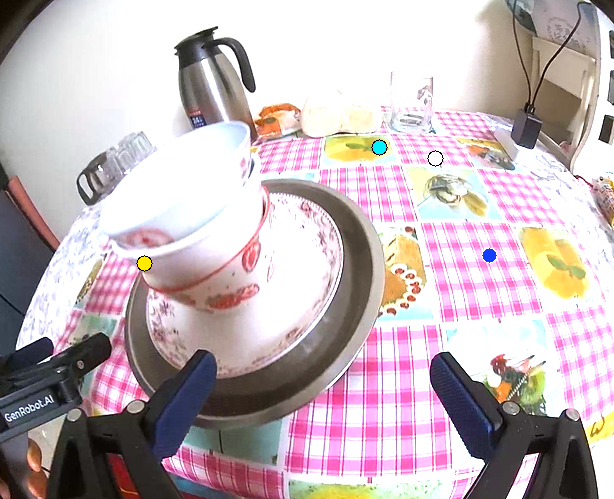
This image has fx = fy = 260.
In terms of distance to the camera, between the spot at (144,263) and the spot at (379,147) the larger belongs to the spot at (379,147).
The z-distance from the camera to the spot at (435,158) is 35.6 cm.
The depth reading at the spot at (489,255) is 22.8 cm.
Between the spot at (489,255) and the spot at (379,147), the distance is 25.4 cm.
